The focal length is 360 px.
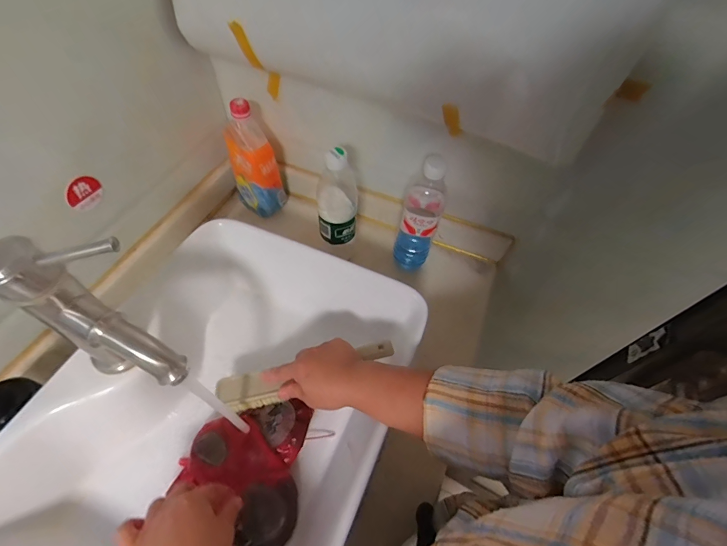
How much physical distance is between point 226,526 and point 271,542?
0.09m

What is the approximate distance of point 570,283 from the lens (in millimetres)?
643

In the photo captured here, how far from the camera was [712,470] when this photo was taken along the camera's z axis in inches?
7.03

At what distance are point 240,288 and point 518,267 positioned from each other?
50.4cm

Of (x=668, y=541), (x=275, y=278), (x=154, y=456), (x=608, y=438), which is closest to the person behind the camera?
(x=668, y=541)

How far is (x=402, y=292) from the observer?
0.48m

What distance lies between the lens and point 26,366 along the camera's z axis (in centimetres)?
46.2

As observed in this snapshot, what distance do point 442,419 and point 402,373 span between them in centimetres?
6.6

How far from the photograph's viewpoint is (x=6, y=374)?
1.461 ft

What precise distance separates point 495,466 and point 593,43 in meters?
0.47

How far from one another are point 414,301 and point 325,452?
0.23 metres

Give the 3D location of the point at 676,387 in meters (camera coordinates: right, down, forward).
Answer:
(0.277, 0.101, 0.315)

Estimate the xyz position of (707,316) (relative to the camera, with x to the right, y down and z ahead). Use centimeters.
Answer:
(26.4, 3.3, 27.3)

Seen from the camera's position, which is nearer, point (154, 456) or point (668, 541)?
point (668, 541)

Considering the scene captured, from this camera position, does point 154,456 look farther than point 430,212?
No

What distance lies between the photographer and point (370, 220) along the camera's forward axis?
0.71 metres

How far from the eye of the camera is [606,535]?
172mm

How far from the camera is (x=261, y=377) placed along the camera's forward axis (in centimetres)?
44.6

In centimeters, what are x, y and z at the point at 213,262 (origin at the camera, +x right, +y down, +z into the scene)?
(-22.7, -1.7, 53.8)

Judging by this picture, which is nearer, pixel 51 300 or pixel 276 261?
pixel 51 300

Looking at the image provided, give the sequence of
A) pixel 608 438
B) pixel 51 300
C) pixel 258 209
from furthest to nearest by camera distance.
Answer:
pixel 258 209
pixel 51 300
pixel 608 438

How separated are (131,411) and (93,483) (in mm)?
79

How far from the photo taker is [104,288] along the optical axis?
1.728 feet
